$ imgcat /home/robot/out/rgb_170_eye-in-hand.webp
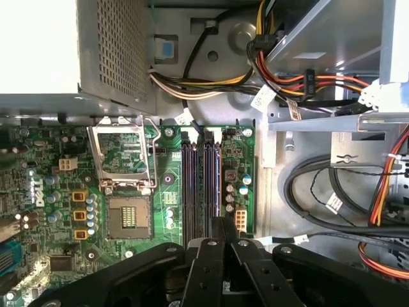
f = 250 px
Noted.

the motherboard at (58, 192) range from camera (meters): 0.24
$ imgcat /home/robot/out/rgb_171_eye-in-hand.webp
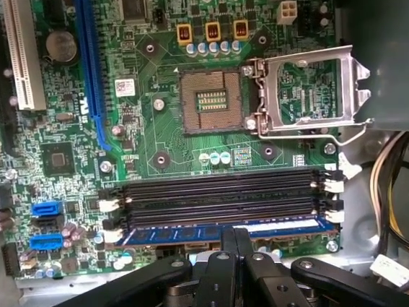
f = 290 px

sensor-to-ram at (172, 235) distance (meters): 0.19
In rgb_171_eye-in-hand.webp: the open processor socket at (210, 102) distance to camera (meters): 0.19
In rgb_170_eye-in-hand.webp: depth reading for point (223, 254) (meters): 0.11
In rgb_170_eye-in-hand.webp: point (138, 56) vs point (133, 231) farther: point (133, 231)
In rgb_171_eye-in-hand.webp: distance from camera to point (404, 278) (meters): 0.18
